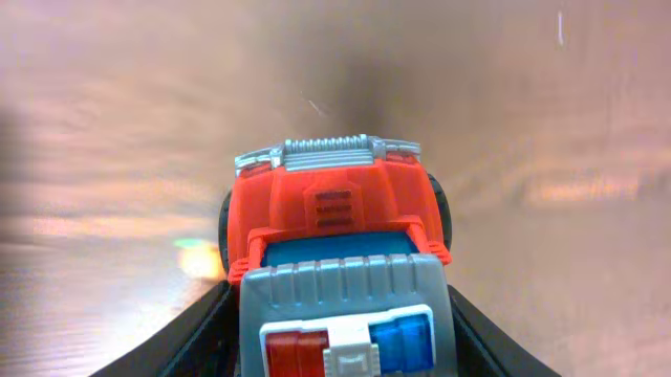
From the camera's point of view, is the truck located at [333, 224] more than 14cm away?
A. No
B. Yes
A.

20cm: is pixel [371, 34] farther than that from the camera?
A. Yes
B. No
A.

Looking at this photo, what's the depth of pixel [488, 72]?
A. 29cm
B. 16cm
A.

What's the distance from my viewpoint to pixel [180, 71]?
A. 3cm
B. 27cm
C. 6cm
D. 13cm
B.

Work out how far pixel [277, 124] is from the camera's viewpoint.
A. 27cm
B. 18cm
A.

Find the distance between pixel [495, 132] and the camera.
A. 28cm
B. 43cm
A.

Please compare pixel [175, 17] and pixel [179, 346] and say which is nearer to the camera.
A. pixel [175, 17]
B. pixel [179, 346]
B.

